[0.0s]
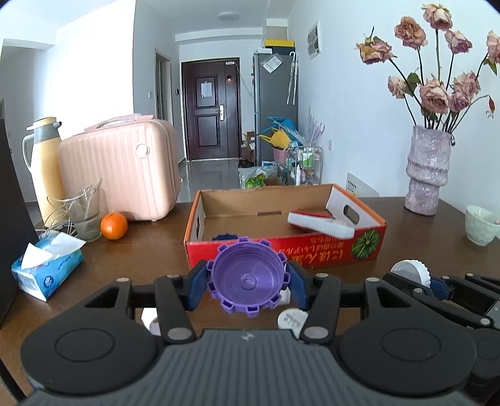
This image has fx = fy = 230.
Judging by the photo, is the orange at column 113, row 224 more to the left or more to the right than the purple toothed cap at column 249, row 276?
left
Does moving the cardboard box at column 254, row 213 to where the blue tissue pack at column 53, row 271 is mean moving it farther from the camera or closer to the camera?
closer
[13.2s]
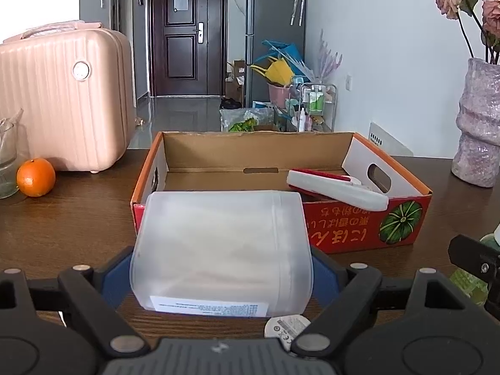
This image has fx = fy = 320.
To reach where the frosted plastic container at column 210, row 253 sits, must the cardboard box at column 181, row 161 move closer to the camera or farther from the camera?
closer
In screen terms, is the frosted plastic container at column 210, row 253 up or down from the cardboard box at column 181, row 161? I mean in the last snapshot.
down
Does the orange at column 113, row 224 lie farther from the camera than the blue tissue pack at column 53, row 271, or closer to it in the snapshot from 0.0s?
farther
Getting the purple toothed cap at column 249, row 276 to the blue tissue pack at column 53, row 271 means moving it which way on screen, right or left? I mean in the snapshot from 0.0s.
left
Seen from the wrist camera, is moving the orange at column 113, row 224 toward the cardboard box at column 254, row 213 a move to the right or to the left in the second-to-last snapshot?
right
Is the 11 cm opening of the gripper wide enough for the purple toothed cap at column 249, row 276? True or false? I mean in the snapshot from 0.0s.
true
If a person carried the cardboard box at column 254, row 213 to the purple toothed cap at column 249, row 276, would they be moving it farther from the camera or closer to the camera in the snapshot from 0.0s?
closer
